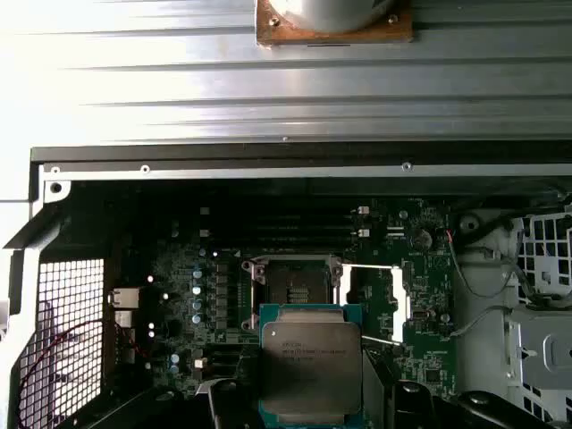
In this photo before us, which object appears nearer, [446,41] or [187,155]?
[187,155]

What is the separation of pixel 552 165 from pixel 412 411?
0.497 feet

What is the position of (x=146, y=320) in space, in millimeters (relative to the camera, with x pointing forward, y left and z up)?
(325, 130, -94)

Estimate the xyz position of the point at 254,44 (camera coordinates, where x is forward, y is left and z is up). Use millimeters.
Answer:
(359, 33, 178)

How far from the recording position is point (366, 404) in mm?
141

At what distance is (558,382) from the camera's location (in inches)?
9.32

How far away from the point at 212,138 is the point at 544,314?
314mm

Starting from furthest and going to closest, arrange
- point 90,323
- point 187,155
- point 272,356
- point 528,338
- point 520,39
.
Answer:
point 520,39 → point 90,323 → point 528,338 → point 187,155 → point 272,356

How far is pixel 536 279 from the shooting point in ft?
0.984

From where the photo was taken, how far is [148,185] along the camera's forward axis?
288 millimetres

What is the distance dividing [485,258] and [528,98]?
164 mm

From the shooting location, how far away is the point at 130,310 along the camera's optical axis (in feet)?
0.996

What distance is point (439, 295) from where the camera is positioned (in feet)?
1.056

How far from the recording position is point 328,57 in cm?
35.6

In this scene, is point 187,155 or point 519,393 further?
point 519,393

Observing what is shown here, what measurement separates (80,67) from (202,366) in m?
0.323

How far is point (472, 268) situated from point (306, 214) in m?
0.169

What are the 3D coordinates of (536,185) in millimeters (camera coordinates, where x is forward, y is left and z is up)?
(263, -188, 25)

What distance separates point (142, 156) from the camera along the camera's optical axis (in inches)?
7.37

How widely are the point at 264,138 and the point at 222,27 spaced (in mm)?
126

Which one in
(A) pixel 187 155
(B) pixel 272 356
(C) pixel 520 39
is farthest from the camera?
(C) pixel 520 39

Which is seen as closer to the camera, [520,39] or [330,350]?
[330,350]

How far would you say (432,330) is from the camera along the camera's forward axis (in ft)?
1.046
